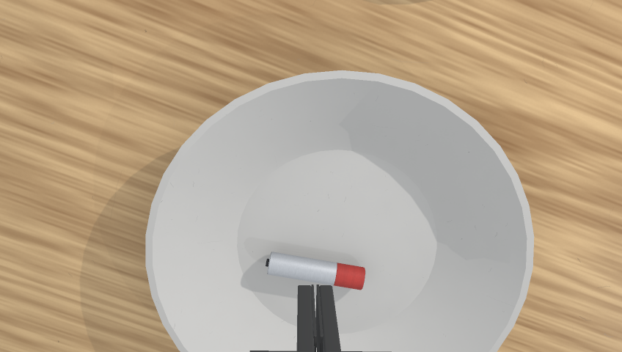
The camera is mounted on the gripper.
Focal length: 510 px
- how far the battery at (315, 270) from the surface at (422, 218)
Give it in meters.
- 0.054 meters
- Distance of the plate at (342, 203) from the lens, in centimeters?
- The camera is 23.0 centimeters from the plate at (342, 203).
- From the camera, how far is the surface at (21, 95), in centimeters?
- The surface at (21, 95) sits about 22.2 centimeters away.
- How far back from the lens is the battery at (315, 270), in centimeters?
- The battery at (315, 270) sits about 22.9 centimeters away.
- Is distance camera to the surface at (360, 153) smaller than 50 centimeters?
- Yes
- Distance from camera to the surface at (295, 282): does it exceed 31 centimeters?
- No
